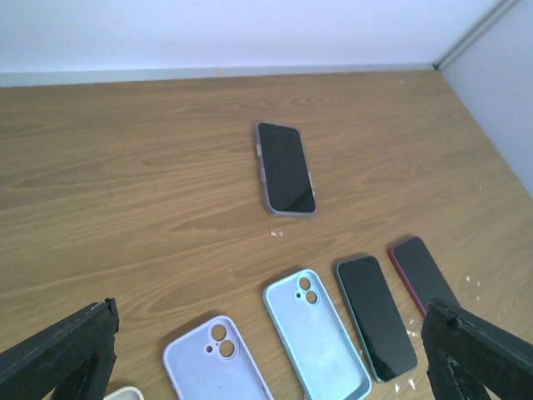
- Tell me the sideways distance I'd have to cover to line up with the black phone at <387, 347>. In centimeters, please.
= right by 14.8
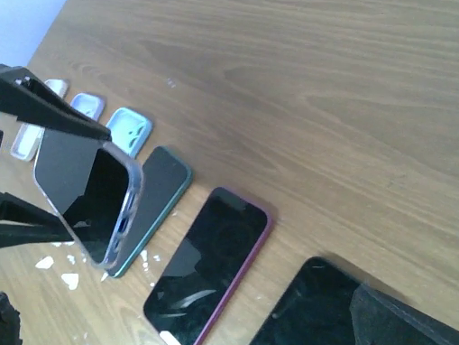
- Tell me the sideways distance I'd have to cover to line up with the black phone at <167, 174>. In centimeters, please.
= left by 1.8
